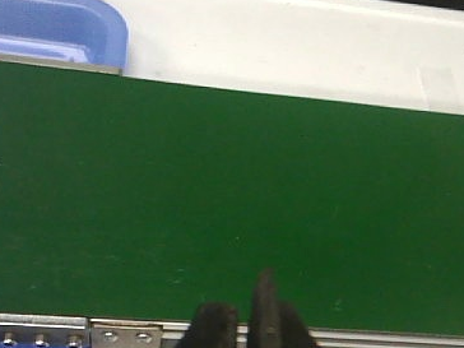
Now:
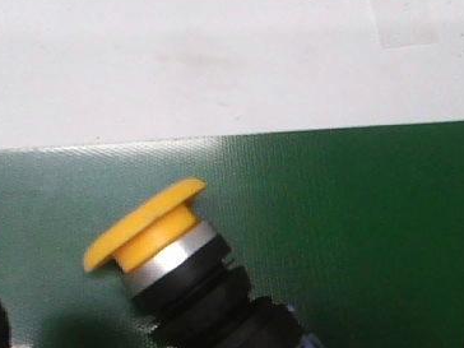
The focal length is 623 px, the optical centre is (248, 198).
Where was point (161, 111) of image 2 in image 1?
hidden
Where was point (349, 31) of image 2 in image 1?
[410, 99]
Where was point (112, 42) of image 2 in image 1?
[272, 86]
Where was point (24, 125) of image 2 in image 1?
hidden
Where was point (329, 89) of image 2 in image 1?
hidden
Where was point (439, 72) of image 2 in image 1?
out of view
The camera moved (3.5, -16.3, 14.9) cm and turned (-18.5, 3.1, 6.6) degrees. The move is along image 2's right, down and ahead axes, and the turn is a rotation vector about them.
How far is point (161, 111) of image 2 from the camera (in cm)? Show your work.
Match in image 1: hidden, so can't triangulate
Depth ≈ 27.0 cm
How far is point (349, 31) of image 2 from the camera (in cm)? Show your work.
Match in image 1: (410, 99)
Lens distortion: small
Corrected for the turn = (410, 99) rotated by (18.5, -3.1, -6.6) degrees = (365, -142)
Parallax in y = -142 − 31 = -173 px
Pixels from centre = -142 − 198 = -340 px
Depth = (focal length × move down − pixels from centre × move ahead) ÷ parallax = (623 × (-16.3) − (-340) × 14.9) ÷ (-173) = (-10154.9 − (-5066)) ÷ (-173) = -5088.9 ÷ (-173) = 29.4 cm
